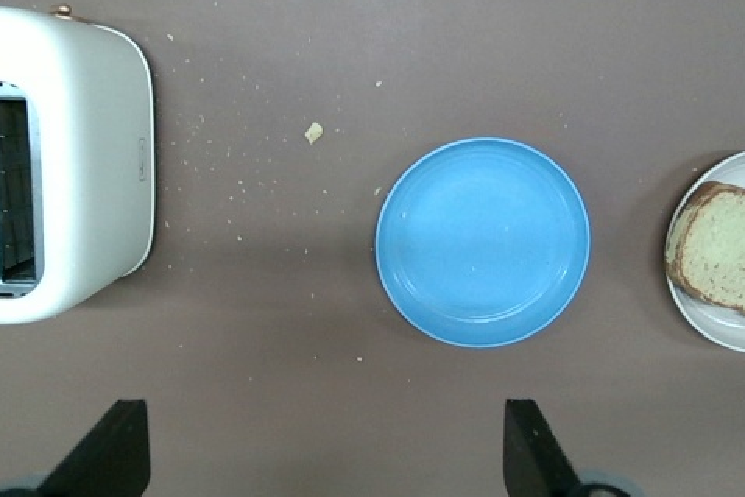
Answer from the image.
Need depth of the blue plate at [483, 228] from the camera.
1. 571 mm
2. 1111 mm
1
How far ahead of the fingertips is the toaster at [52, 91], measured along the gripper's pointing direction?
1. 360 mm
2. 248 mm
2
How far left/right must the TCP travel to sit in line with the blue plate at [483, 228]?
1. right 120 mm
2. left 120 mm
1
Find the gripper displacement, left-right and up-down in the camera view, that aligns it with the toaster at [52, 91].
1. left 201 mm; down 103 mm
2. left 201 mm; up 103 mm
3. right 201 mm; up 103 mm
4. right 201 mm; down 103 mm
2
